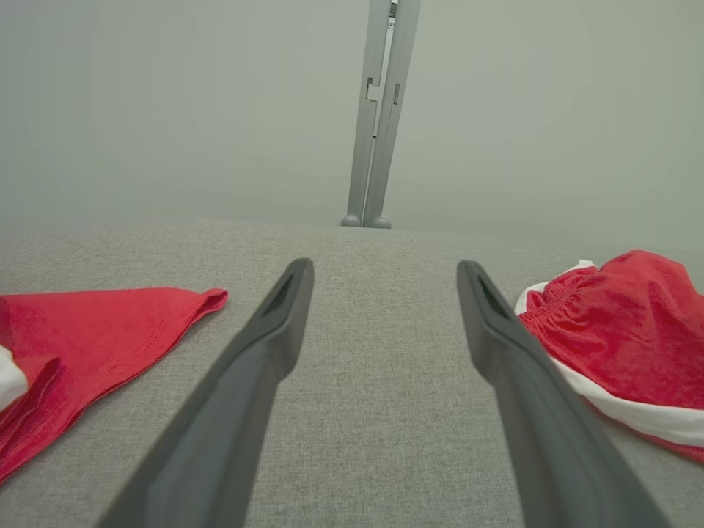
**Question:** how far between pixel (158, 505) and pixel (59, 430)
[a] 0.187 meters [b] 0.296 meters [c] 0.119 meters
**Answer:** [a] 0.187 meters

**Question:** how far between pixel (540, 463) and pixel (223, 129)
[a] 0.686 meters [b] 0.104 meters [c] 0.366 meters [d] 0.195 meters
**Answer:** [a] 0.686 meters

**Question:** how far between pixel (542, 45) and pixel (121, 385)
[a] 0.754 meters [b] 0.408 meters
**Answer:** [a] 0.754 meters

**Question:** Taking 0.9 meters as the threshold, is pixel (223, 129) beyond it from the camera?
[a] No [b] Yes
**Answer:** [a] No

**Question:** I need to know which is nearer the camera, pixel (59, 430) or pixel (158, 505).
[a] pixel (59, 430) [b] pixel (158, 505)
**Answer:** [b] pixel (158, 505)

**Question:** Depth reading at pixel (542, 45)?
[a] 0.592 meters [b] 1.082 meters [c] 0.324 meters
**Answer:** [a] 0.592 meters

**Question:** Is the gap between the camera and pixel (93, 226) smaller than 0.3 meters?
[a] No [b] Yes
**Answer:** [a] No

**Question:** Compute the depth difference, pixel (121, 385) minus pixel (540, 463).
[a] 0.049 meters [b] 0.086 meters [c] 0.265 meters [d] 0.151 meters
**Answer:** [d] 0.151 meters

